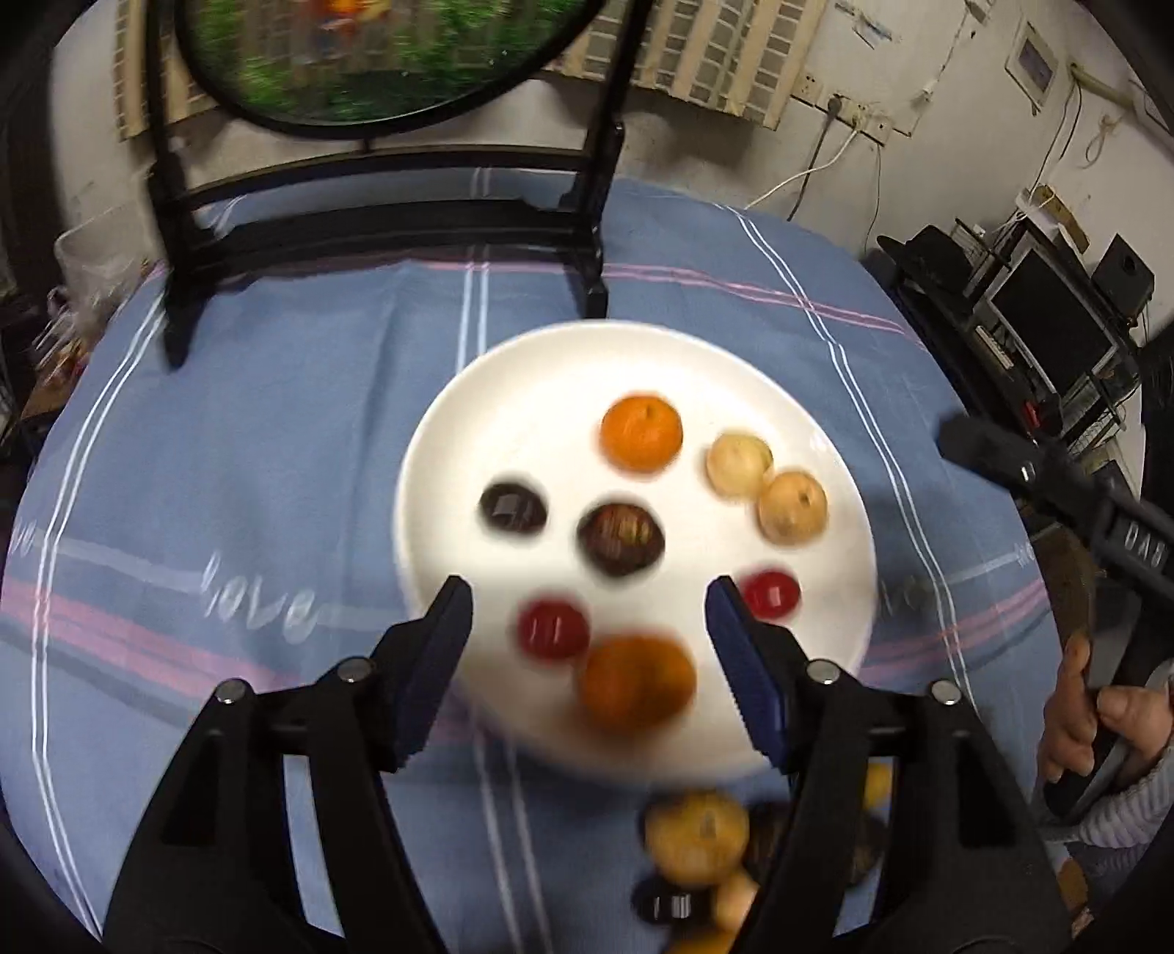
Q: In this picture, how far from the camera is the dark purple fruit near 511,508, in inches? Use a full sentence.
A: The camera is separated from the dark purple fruit near 511,508 by 7.8 in.
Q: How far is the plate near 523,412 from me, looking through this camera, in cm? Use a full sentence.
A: The z-distance from the camera to the plate near 523,412 is 25.1 cm.
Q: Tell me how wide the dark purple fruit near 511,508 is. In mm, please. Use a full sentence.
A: To fit around the dark purple fruit near 511,508, the fingers should spread 31 mm.
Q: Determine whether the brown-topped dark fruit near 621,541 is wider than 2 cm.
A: Yes
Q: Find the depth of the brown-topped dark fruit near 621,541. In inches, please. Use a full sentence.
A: The brown-topped dark fruit near 621,541 appears at a camera distance of 7.9 in.
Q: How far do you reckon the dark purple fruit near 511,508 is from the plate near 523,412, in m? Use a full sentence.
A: Going straight from the dark purple fruit near 511,508 to the plate near 523,412 covers 0.071 m.
